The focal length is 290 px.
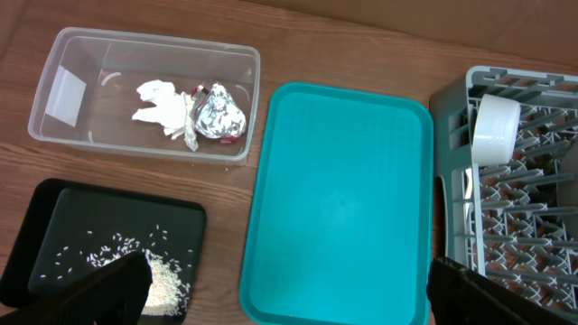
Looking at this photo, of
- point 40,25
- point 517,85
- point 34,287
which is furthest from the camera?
point 40,25

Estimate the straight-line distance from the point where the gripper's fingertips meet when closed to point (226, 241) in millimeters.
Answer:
416

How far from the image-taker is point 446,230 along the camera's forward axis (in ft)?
1.579

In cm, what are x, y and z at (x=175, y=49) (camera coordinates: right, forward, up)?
(-18.5, 47.0, 18.5)

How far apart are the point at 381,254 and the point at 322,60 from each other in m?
0.375

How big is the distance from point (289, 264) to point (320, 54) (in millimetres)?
399

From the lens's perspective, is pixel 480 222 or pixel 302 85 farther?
pixel 302 85

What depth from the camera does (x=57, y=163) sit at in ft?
1.628

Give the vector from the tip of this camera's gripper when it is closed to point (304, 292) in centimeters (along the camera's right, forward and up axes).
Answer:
(2.4, 37.8, -17.3)

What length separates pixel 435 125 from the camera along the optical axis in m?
0.541

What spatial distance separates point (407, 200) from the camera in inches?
20.45

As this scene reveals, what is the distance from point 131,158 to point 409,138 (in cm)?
50.2

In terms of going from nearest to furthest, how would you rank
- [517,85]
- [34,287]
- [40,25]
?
[34,287]
[517,85]
[40,25]

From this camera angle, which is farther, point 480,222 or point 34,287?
point 34,287

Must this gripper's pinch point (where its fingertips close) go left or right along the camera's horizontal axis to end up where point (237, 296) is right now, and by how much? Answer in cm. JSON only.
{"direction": "left", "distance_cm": 8.3}

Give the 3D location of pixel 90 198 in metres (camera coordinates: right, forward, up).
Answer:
(-0.331, 0.481, -0.057)

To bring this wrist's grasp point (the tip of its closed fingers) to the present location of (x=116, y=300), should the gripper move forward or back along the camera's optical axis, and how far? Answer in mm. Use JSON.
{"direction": "back", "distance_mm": 18}

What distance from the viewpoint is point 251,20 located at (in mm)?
587

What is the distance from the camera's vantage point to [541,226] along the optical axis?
507 millimetres

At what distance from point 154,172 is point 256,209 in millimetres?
187

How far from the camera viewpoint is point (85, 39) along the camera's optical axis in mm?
460

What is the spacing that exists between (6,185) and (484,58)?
0.917 m

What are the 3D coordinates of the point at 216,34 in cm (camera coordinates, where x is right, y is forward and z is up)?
(-14.6, 57.5, 25.4)

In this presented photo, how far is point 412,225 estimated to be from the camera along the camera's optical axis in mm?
510

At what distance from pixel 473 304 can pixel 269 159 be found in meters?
0.457

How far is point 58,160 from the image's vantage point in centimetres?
49.8
